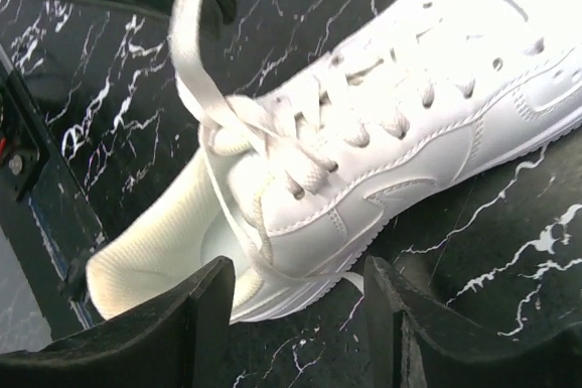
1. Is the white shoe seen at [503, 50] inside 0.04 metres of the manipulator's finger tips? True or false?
false
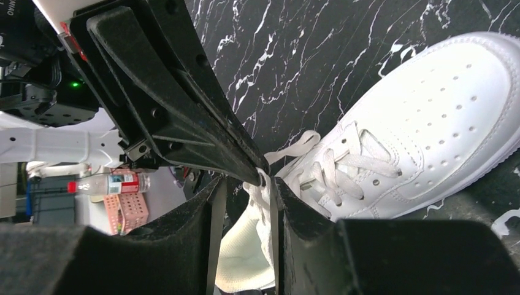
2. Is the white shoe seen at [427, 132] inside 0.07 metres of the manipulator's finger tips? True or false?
false
